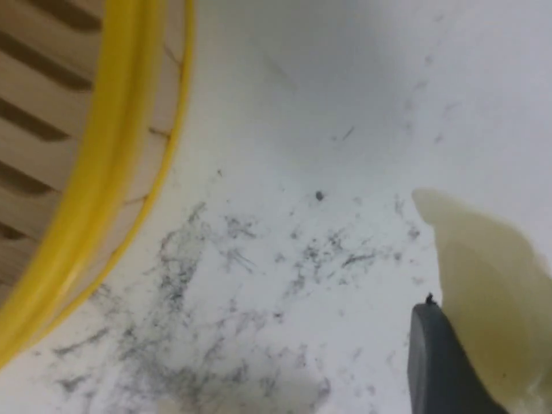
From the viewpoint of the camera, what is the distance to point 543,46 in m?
0.170

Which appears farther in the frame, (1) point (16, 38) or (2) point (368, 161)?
(2) point (368, 161)

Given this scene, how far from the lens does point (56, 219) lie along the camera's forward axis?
0.102 meters

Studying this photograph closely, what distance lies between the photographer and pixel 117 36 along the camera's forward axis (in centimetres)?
9.7

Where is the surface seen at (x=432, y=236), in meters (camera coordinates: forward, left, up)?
(0.176, -0.053, -0.010)

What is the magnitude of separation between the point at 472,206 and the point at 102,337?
0.131 m

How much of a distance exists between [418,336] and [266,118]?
9.1cm

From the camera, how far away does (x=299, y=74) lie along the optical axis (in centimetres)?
16.6

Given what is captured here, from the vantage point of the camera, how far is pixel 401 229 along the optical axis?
175mm

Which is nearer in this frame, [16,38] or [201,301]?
[16,38]

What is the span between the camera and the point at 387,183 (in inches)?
6.80

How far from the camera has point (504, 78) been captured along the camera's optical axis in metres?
0.170

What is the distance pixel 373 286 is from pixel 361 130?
5.3cm

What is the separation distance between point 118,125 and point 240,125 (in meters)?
0.070

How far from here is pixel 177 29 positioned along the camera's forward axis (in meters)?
0.149

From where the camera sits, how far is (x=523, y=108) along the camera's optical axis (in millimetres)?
172

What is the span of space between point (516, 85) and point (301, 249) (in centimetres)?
8.9

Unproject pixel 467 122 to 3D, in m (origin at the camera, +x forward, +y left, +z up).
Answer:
(0.172, -0.063, 0.028)

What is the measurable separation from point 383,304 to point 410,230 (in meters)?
0.027

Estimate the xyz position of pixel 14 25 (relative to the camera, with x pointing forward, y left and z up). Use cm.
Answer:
(13.1, 6.4, 4.4)
